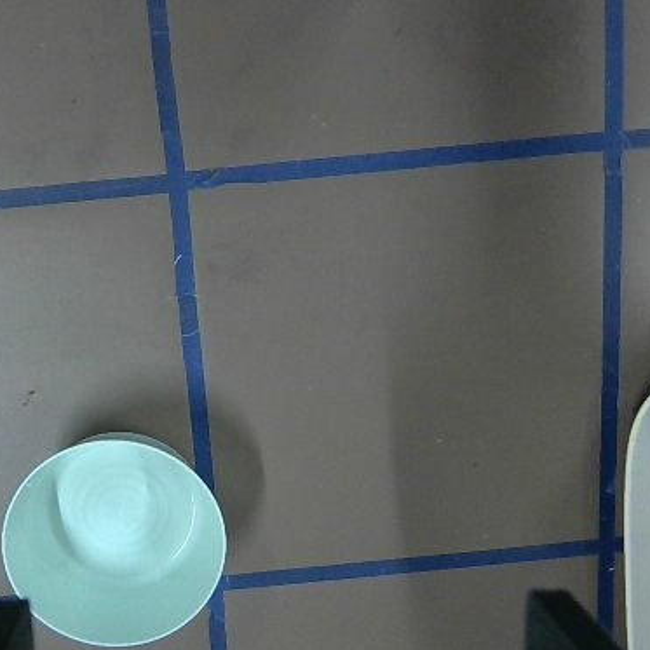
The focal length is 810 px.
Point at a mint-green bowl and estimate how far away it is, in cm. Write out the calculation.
Position in the image: (112, 530)
Edges: (46, 460), (181, 625)
Apparent size = sqrt((181 - 46)^2 + (625 - 460)^2) = 213 px
Actual size: about 11.7 cm
Distance = focal length * actual size / apparent size = 810 * 11.7 / 213 = 44.5 cm
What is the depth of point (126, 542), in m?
0.476
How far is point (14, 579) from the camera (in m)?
0.433
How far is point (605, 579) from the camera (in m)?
0.490
